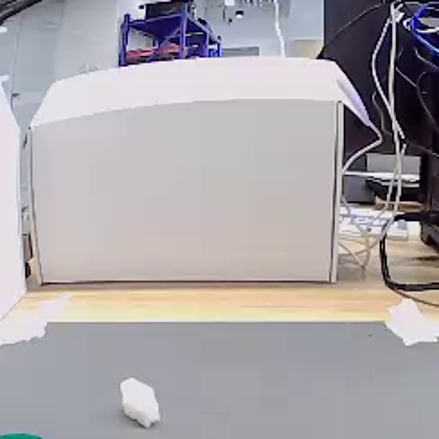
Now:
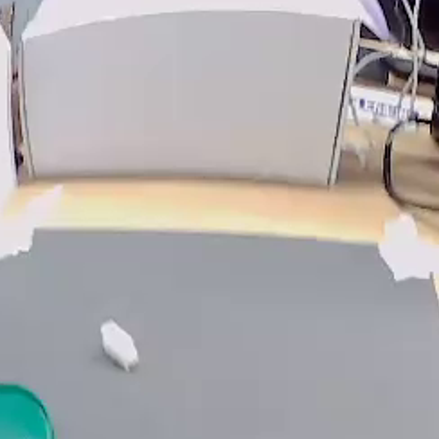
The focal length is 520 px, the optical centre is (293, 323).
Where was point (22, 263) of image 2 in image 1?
[35, 347]
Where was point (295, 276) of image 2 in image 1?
[309, 349]
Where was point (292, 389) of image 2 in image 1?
[319, 432]
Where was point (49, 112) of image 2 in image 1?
[57, 213]
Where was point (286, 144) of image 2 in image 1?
[287, 243]
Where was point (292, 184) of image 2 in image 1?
[295, 284]
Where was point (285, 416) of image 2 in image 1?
out of view
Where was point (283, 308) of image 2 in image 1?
[301, 373]
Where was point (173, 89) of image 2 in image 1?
[177, 189]
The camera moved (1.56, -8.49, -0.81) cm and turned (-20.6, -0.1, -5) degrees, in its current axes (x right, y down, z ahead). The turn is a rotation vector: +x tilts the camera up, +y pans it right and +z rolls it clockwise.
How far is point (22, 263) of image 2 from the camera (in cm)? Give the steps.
Match in image 1: (35, 347)
Lens distortion: too large to triangulate
Depth ≈ 37.9 cm
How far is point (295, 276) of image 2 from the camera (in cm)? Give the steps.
Match in image 1: (309, 349)
Lens distortion: small
With the camera's turn undone = (309, 349) rotated by (20.6, 0.1, 5) degrees = (317, 158)
Parallax in y = 158 - 276 = -118 px
Pixels from centre = 158 - 323 = -165 px
Depth = (focal length * move down - pixels from centre * move ahead) / parallax = (520 * (-8.49) - (-165) * (-0.81)) / (-118) = (-4414.8 - 133.65) / (-118) = -4548.45 / (-118) = 38.5 cm
